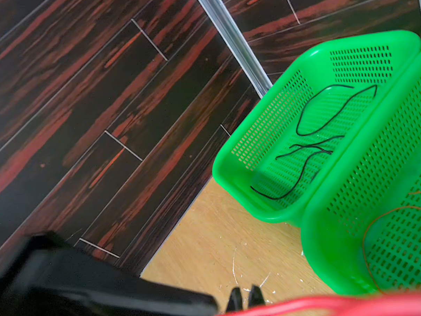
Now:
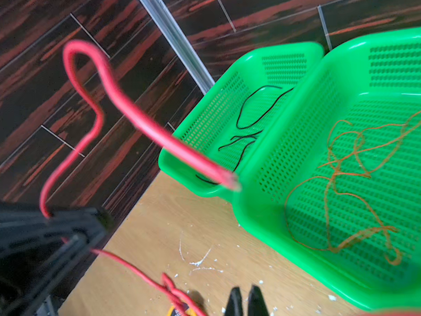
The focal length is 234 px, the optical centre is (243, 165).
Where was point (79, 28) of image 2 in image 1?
[139, 32]
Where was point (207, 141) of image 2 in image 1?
[263, 148]
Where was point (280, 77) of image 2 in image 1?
[352, 75]
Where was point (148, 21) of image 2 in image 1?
[205, 19]
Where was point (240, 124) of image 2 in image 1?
[301, 130]
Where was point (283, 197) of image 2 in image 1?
[362, 228]
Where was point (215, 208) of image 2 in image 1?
[272, 227]
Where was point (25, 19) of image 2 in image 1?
[92, 27]
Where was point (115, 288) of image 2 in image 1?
hidden
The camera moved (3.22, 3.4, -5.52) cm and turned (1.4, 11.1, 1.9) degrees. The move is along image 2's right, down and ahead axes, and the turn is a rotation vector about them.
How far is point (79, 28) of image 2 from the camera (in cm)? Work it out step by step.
Same point in image 1: (139, 32)
Lens distortion: small, but non-square pixels can throw off triangulation
Estimated depth ≈ 57.1 cm
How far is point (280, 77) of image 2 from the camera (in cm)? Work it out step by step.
Same point in image 1: (352, 75)
Lens distortion: small, but non-square pixels can throw off triangulation
Estimated depth ≈ 59.0 cm
